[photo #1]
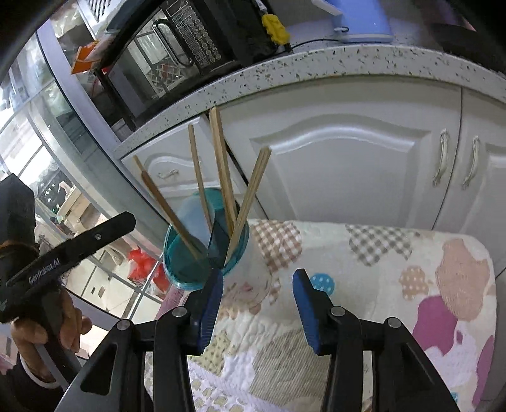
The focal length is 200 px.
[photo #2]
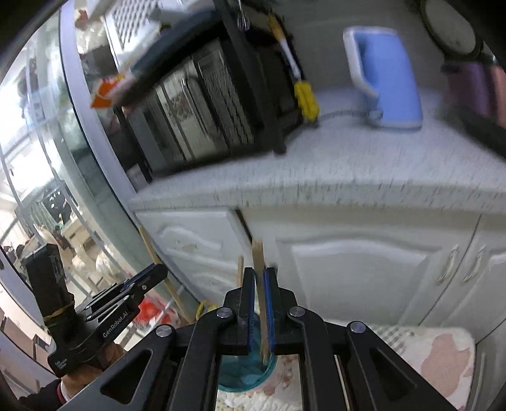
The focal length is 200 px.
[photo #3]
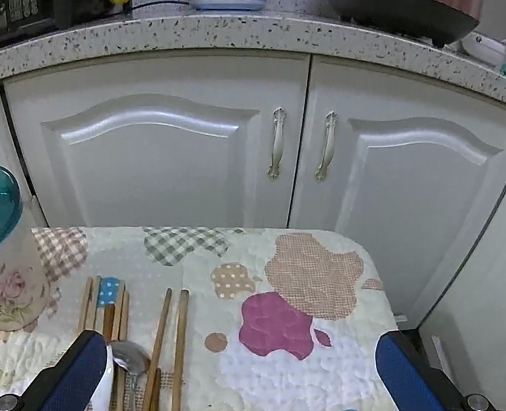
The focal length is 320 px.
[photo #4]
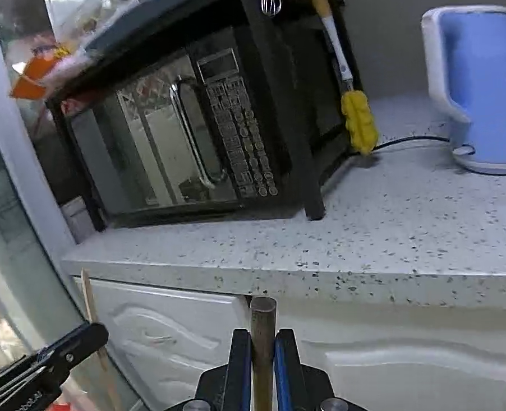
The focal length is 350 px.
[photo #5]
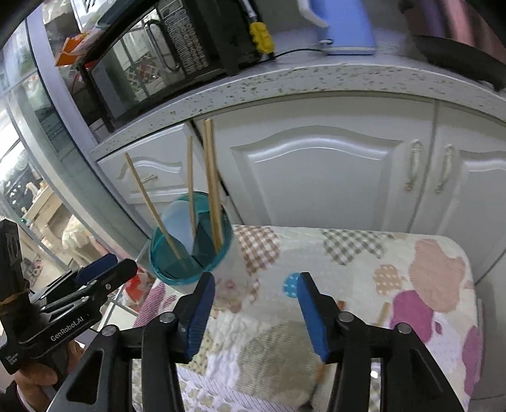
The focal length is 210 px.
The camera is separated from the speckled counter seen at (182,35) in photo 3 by 32.7 cm.
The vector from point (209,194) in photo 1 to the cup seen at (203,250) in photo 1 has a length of 8.3 cm.
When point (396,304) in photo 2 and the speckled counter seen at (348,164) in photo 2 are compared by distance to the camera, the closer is the speckled counter seen at (348,164) in photo 2.
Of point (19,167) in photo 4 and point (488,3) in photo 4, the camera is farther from point (19,167) in photo 4.
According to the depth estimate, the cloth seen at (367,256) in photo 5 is 27.4 cm from the camera.
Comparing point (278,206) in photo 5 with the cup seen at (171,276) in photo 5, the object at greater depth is point (278,206) in photo 5.
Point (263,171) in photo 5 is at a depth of 41.7 cm.
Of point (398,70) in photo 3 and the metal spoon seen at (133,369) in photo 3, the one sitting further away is point (398,70) in photo 3.
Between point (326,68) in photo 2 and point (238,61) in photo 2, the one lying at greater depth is point (326,68) in photo 2.
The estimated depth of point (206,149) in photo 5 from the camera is 22.0 cm.
